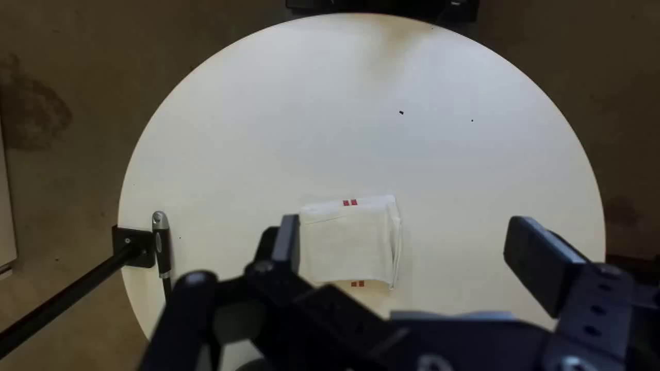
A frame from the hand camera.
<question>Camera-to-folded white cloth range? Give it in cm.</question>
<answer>Roughly 69.5 cm.</answer>
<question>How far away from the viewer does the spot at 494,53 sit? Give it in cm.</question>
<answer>Roughly 60.8 cm.</answer>
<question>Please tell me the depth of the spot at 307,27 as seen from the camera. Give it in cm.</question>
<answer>Roughly 62.6 cm.</answer>
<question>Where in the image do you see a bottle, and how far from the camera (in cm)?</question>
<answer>Not in frame.</answer>
